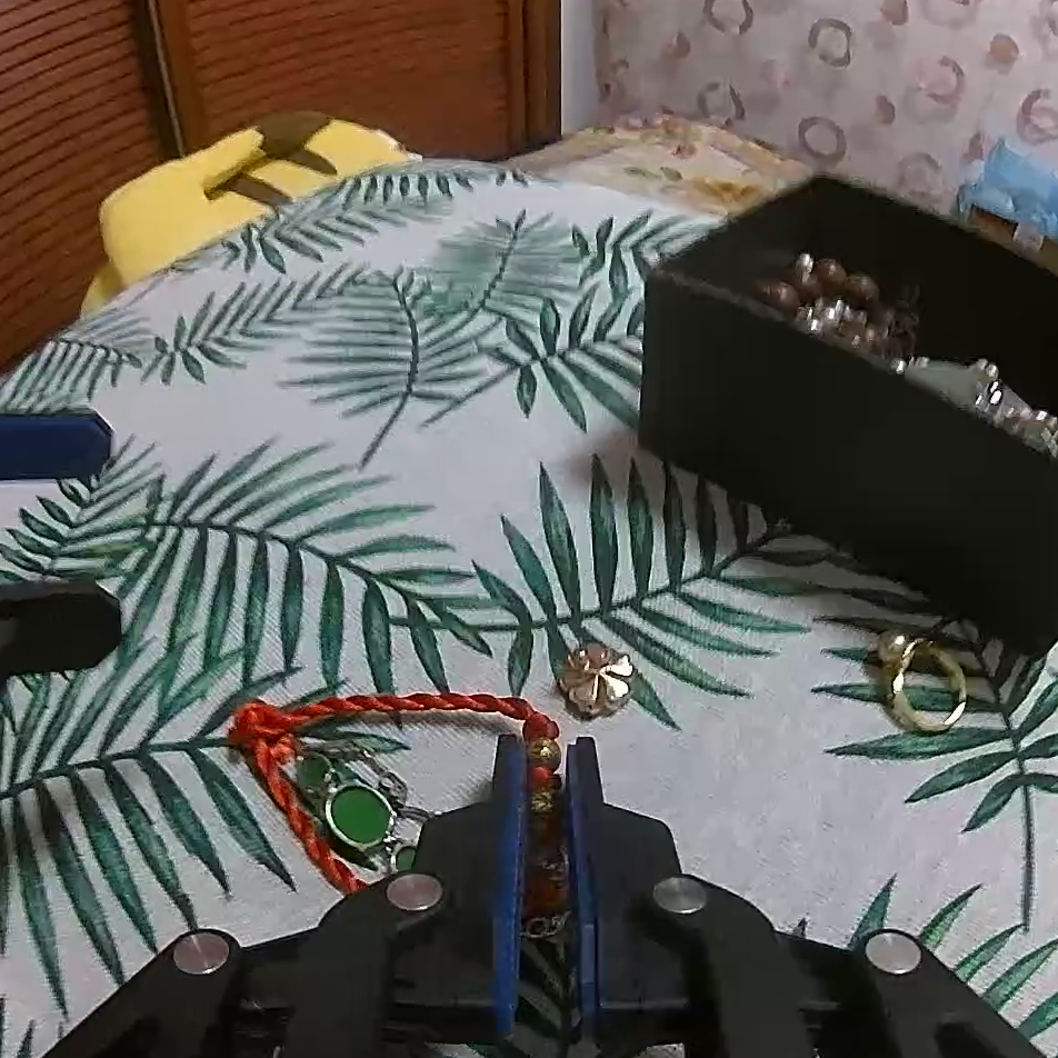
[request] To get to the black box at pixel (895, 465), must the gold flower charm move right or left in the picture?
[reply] right
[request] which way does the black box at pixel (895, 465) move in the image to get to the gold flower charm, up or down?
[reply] down
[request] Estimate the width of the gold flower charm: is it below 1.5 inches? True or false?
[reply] true
